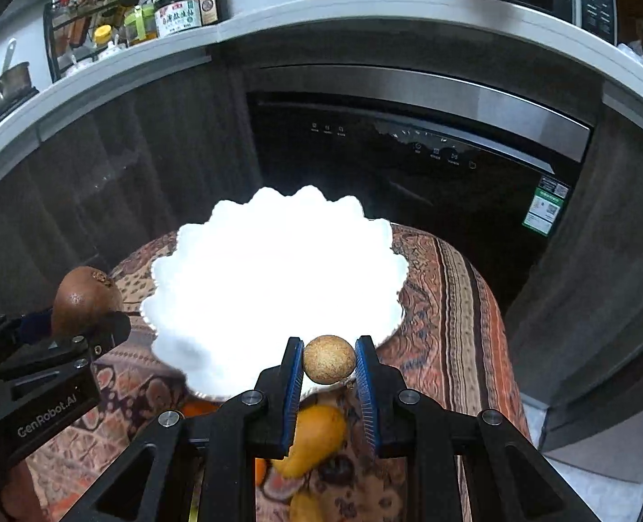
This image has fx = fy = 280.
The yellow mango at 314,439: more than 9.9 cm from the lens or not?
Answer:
Yes.
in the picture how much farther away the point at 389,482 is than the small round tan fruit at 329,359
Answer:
About 6.5 cm further away.
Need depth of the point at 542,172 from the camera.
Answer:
I'd estimate 26.2 cm.
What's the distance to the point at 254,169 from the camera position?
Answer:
Roughly 63.0 cm.
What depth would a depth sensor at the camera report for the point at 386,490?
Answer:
17.1 cm or so.
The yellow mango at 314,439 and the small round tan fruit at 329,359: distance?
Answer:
approx 12.7 cm
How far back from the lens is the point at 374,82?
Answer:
33.5 cm or so.
